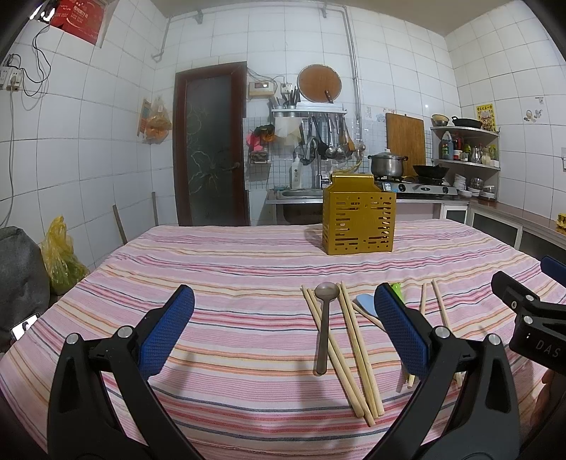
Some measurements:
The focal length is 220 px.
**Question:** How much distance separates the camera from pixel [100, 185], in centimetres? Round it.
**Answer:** 101 centimetres

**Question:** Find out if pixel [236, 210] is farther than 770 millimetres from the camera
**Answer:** yes

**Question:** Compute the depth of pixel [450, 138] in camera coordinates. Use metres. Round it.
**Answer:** 1.46 metres

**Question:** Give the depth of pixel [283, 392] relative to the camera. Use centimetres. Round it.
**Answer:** 15 centimetres

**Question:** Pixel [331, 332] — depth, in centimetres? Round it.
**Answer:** 22 centimetres

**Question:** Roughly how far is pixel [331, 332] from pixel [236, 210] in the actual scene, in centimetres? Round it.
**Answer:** 165 centimetres

